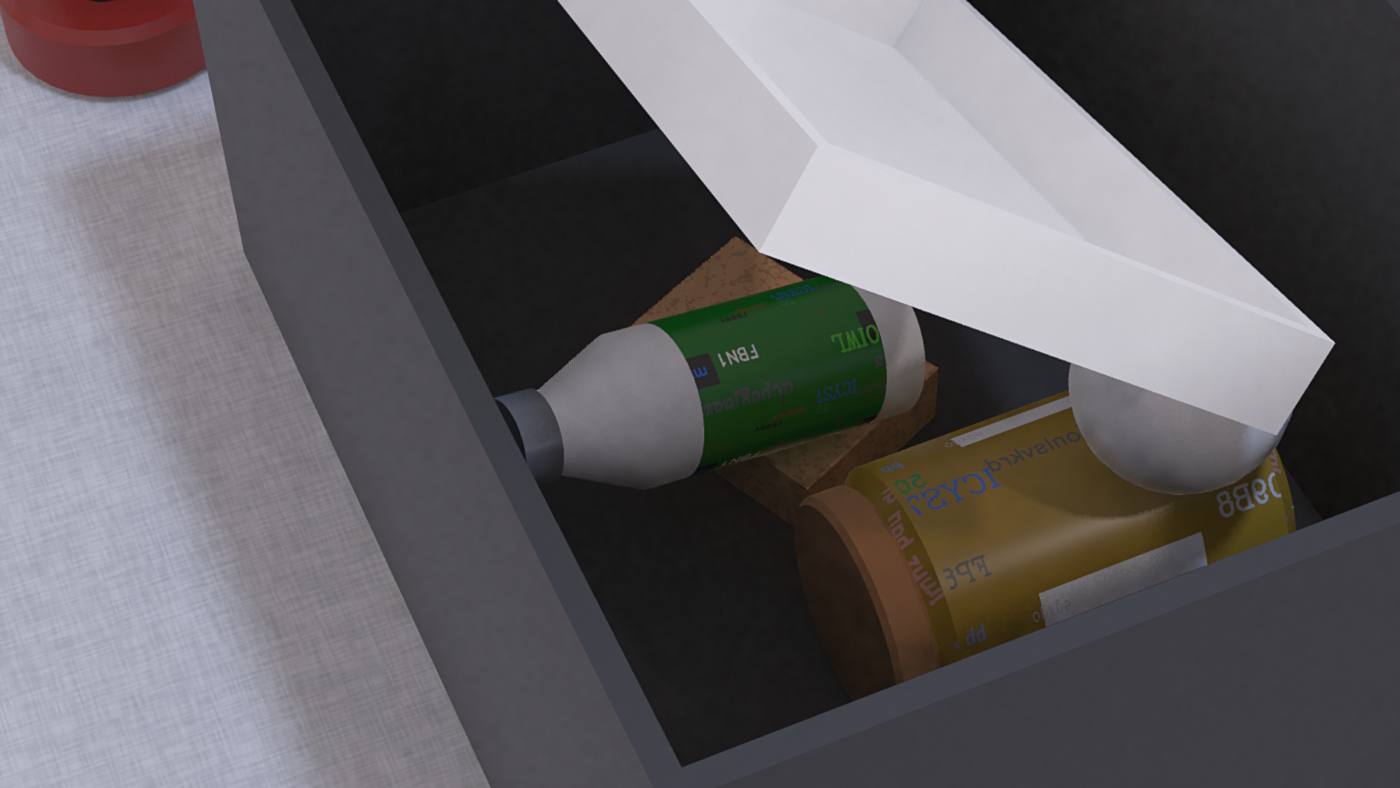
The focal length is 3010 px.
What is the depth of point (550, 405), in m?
0.927
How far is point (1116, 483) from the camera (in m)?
0.917
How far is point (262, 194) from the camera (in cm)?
99.5
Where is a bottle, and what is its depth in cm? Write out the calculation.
Location: (721, 385)
Opposite edges: (691, 310), (735, 462)
Span in the image = sqrt((735 - 691)**2 + (462 - 310)**2) = 158 px
Real span ~ 5.0 cm
Distance = focal length * real span / span in the image = 3010 * 5.0 / 158 = 95.3 cm
